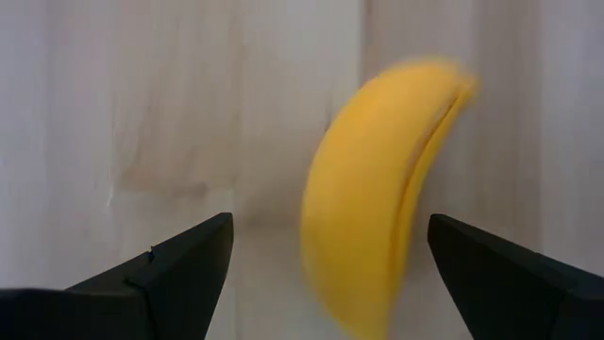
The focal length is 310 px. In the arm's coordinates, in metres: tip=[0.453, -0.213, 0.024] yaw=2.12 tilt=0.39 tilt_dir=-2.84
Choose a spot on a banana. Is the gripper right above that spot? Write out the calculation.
Banana: pixel (378, 189)
Spot straight below the gripper: (332, 226)
Offset right in the image ≈ 0.016 m
Offset up in the image ≈ 0.014 m
Image right, in the arm's axes = (cos(yaw), sin(yaw)) = (cos(2.12), sin(2.12)) = (-0.522, 0.853)
Image up, in the arm's axes = (-sin(yaw), cos(yaw)) = (-0.853, -0.522)
Move = offset right · image right + offset up · image up = 0.016 · (-0.522, 0.853) + 0.014 · (-0.853, -0.522) = (-0.020, 0.006) m
Goal = tip + move = (0.453, -0.213) + (-0.020, 0.006) = (0.433, -0.207) m
Length of the move = √((-0.020)² + 0.006²) = 0.021 m
Lined up (within 0.02 m)? 0.021 ≥ 0.02, so no
